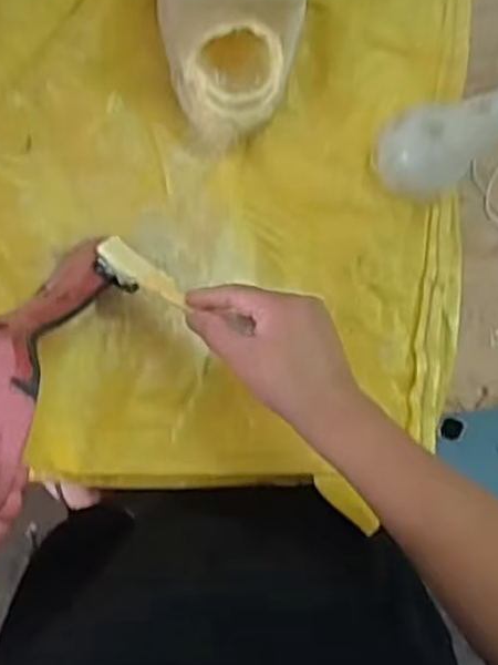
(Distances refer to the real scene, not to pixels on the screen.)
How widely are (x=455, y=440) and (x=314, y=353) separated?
657 mm

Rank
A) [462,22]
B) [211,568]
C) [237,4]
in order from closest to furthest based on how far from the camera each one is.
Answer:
1. [211,568]
2. [237,4]
3. [462,22]

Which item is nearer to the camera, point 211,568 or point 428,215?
point 211,568

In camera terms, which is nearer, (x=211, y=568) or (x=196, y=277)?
(x=211, y=568)

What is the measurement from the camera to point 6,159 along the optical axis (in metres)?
0.551

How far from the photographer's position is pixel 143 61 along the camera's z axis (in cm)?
56.7

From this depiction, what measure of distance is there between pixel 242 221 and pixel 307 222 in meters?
0.052

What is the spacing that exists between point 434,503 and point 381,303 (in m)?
0.207

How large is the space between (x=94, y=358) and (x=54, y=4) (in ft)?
0.867

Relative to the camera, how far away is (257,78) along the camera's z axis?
55.7 centimetres

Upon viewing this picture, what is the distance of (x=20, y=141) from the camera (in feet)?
1.815

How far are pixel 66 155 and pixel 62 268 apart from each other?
91 millimetres

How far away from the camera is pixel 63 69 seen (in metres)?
0.550

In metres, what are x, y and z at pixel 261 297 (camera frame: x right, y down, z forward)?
(0.007, -0.022, 0.483)

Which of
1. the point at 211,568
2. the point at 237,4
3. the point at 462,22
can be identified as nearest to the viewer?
the point at 211,568

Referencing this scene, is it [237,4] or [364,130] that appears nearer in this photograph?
[237,4]

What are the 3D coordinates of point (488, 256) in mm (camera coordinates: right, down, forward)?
(195, -61, 630)

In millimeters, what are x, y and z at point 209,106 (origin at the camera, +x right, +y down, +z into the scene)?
(-31, -166, 553)

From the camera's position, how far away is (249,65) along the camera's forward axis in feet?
1.837

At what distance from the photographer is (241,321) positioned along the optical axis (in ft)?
1.628

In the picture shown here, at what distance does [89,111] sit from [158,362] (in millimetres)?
201

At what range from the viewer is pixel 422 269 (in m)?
0.598

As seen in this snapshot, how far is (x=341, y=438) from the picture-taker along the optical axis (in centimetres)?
45.1
